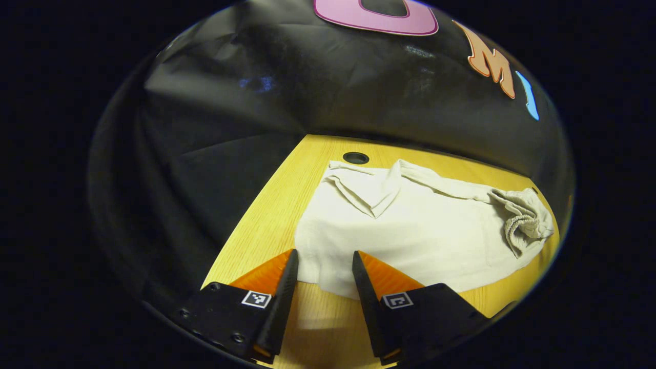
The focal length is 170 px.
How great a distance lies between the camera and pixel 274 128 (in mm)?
385

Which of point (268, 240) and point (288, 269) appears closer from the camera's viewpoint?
point (288, 269)

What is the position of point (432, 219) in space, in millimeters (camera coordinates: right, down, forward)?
(139, 48, 184)

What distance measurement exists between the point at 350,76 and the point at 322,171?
249 mm

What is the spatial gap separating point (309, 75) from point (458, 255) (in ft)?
1.45

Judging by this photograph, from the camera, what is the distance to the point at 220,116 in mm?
298

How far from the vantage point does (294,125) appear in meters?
0.39

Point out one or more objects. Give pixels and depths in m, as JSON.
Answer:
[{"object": "yellow wooden table", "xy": [266, 225], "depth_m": 0.173}, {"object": "cream trousers", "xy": [410, 231], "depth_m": 0.166}]

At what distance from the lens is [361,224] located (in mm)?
163

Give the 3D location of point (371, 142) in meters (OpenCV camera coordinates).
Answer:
(0.115, -0.136, 0.403)

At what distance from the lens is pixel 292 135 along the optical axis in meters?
0.41

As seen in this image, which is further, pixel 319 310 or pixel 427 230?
pixel 427 230

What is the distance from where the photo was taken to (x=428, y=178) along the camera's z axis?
26.0 cm

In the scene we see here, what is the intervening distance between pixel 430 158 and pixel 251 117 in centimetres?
46.2

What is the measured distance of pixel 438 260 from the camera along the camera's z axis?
0.397 ft

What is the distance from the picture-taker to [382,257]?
0.13m

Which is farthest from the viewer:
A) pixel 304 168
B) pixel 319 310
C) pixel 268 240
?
pixel 304 168

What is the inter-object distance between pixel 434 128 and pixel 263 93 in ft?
1.43
